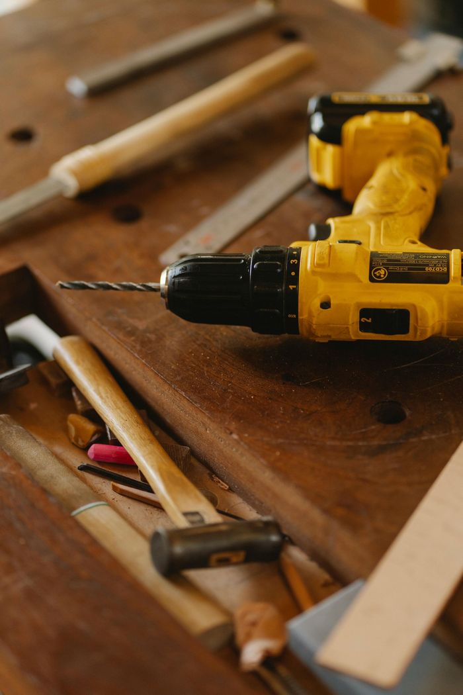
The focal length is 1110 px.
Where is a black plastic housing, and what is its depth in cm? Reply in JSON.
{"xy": [362, 104], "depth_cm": 86.6}
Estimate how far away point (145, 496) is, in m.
0.732
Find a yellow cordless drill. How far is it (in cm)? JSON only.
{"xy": [346, 248], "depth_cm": 72.4}
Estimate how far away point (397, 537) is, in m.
0.653
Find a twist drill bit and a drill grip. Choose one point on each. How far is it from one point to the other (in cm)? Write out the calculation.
Twist drill bit: pixel (110, 286), depth ≈ 78.1 cm
Drill grip: pixel (401, 195), depth ≈ 80.4 cm
Gap in the image plane ≈ 21.9 cm
Depth gap = 80.4 − 78.1 = 2.3 cm
Total distance = √(gap in the image plane² + depth gap²) = √(21.9² + 2.3²) = 22.0 cm
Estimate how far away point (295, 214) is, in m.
0.888
